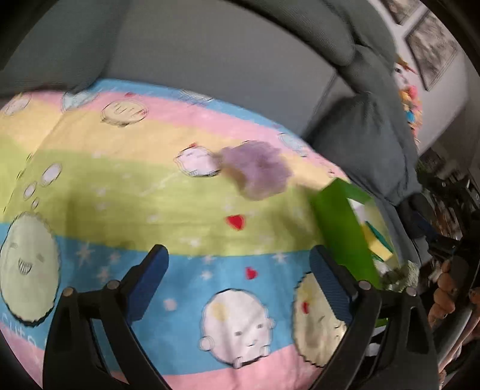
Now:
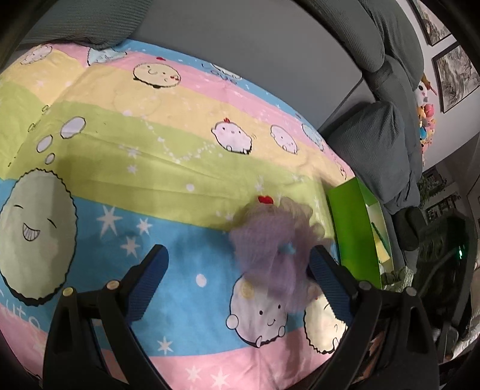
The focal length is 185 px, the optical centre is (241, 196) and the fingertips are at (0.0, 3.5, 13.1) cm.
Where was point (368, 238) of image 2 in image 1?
[360, 240]
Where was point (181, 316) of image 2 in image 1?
[152, 340]
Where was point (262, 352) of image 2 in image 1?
[244, 372]
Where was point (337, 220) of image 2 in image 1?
[326, 226]
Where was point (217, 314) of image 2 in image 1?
[189, 336]
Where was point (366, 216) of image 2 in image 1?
[354, 218]
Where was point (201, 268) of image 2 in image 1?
[169, 294]
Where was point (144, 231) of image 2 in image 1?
[114, 261]
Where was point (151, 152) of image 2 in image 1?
[118, 189]
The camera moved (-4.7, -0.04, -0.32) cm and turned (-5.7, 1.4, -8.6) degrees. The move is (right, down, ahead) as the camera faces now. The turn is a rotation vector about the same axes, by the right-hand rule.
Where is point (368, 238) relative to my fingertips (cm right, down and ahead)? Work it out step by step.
In image 1: (360, 240)
Lens distortion: too large to triangulate
Depth ≈ 24.8 cm
Right of the camera ≈ 21.3 cm
Down from the camera ≈ 7.1 cm
From the fingertips = (right, down, depth) − fingertips = (21.3, 7.1, 24.8) − (0.0, 3.5, 13.1) = (21.3, 3.6, 11.7) cm
Between the fingers? no
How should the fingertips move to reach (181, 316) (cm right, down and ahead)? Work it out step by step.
In image 1: (152, 340)
Lens distortion: too large to triangulate
Depth ≈ 12.5 cm
Right of the camera ≈ -5.0 cm
Down from the camera ≈ 10.1 cm
From the fingertips = (right, down, depth) − fingertips = (-5.0, 10.1, 12.5) − (0.0, 3.5, 13.1) = (-5.0, 6.6, -0.6) cm
Between the fingers? no
